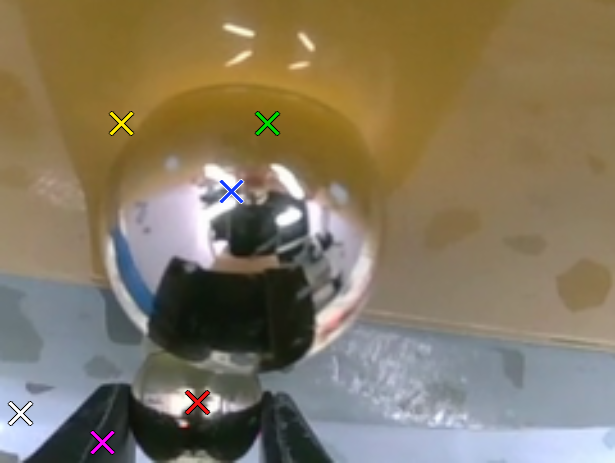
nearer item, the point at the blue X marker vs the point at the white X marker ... point at the blue X marker
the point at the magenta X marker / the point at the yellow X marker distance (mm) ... 47
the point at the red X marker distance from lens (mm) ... 135
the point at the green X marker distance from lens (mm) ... 117
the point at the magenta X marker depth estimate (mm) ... 112
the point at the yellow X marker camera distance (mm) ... 123
